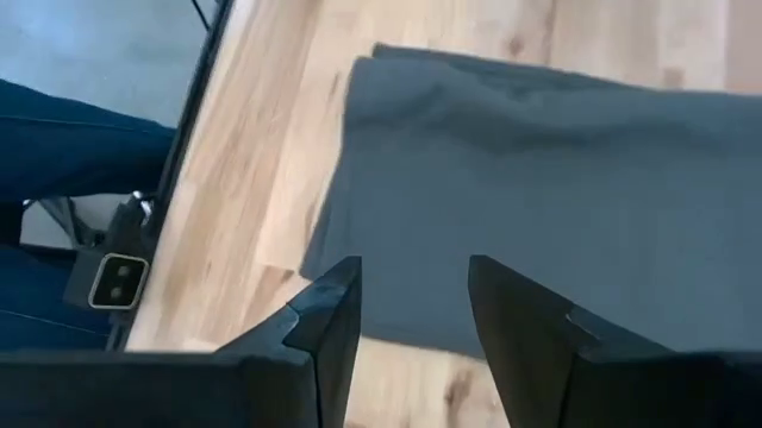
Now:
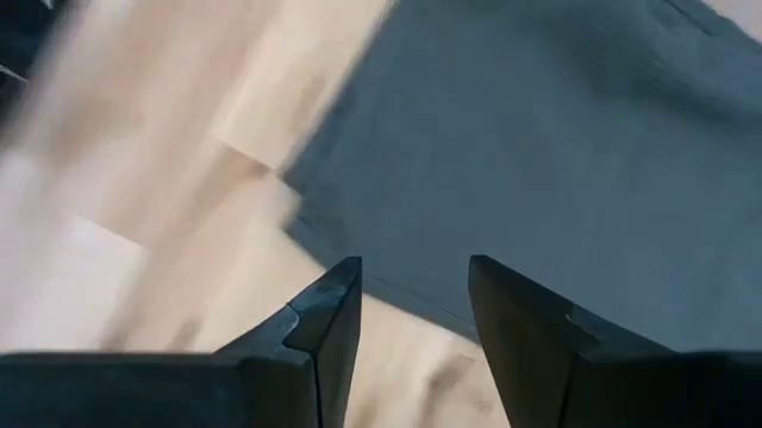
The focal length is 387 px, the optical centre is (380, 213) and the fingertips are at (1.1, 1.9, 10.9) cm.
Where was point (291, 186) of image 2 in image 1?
[310, 279]
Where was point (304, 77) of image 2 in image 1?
[303, 206]
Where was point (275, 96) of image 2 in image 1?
[288, 224]
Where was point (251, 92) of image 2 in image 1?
[274, 226]
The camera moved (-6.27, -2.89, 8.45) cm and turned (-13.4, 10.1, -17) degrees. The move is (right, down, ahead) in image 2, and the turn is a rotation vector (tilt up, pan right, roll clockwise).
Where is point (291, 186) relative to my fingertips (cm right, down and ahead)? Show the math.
Match in image 1: (310, 279)
Lens distortion: small
Without the rotation = (310, 279) rotated by (13.4, -10.1, 17) degrees = (234, 155)
Disparity in x = 234 - 291 = -57 px
Pixels from centre = 234 - 380 = -146 px
Depth = (focal length * move right - pixels from centre * move ahead) / disparity = (387 * (-6.27) - (-146) * 8.45) / (-57) = (-2426.49 - (-1233.7)) / (-57) = -1192.79 / (-57) = 20.9 cm
Right of the camera = (x - centre x) * depth / focal length = (291 - 380) * 20.9 / 387 = -4.8 cm
Down from the camera = (y - centre y) * depth / focal length = (186 - 213) * 20.9 / 387 = -1.5 cm
Offset = (right, down, depth) - fingertips = (-4.8, -1.5, 20.9) - (1.1, 1.9, 10.9) = (-5.9, -3.4, 10.0) cm
Is that point where the fingertips would close? no
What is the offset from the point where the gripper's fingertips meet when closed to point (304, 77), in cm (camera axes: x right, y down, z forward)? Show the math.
Match in image 1: (303, 206)
Lens distortion: small
Without the rotation = (303, 206) rotated by (13.4, -10.1, 17) degrees = (245, 76)
Disparity in x = 245 - 304 = -59 px
Pixels from centre = 245 - 380 = -135 px
Depth = (focal length * move right - pixels from centre * move ahead) / disparity = (387 * (-6.27) - (-135) * 8.45) / (-59) = (-2426.49 - (-1140.75)) / (-59) = -1285.74 / (-59) = 21.8 cm
Right of the camera = (x - centre x) * depth / focal length = (304 - 380) * 21.8 / 387 = -4.3 cm
Down from the camera = (y - centre y) * depth / focal length = (77 - 213) * 21.8 / 387 = -7.7 cm
Offset = (right, down, depth) - fingertips = (-4.3, -7.7, 21.8) - (1.1, 1.9, 10.9) = (-5.4, -9.6, 10.9) cm
Is that point where the fingertips would close? no
